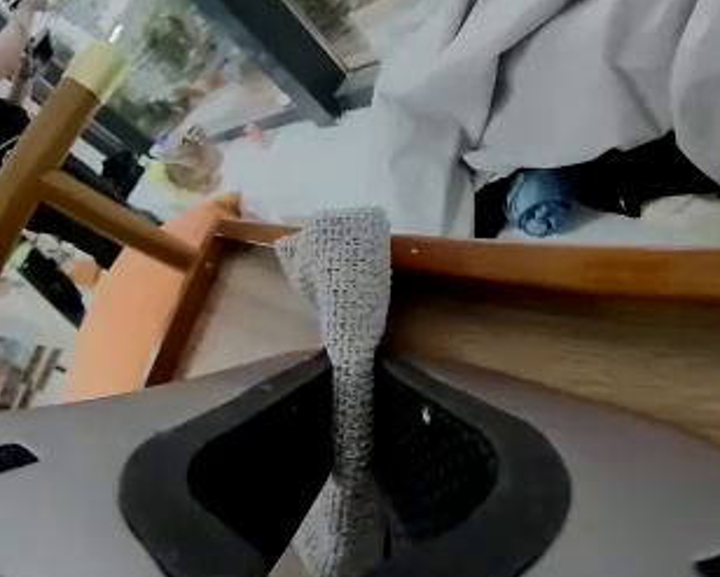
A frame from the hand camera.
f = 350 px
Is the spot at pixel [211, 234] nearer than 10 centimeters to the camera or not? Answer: No.
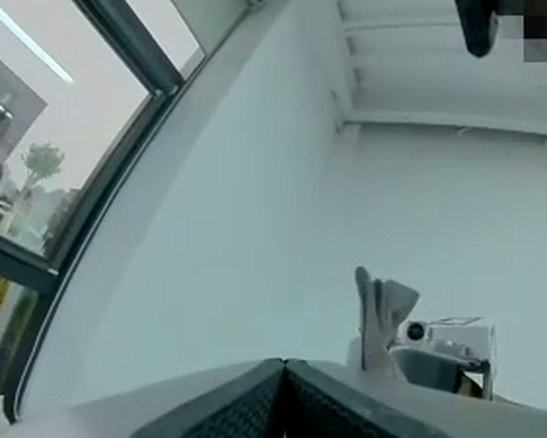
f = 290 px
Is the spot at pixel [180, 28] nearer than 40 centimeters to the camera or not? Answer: No.
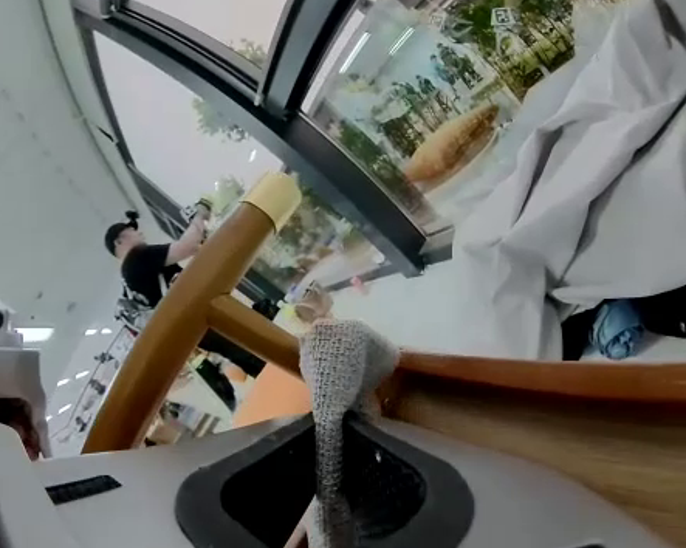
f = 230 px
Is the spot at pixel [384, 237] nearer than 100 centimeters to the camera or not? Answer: Yes.
